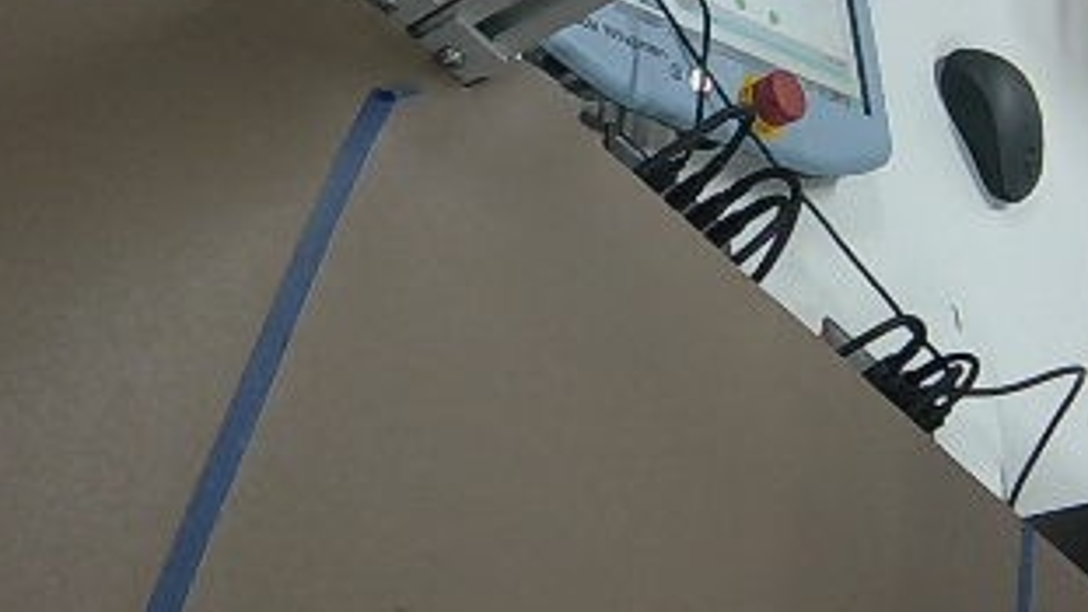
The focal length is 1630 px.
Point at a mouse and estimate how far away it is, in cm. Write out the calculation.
Position in the image: (991, 103)
Edge pixels: (965, 50), (1034, 187)
Size in the image = sqrt((1034 - 965)^2 + (187 - 50)^2) = 153 px
Actual size ≈ 10.3 cm
Distance = focal length * actual size / size in the image = 1630 * 10.3 / 153 = 109.7 cm
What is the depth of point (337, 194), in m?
0.529
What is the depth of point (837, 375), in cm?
69.8
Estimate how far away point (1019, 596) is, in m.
0.740
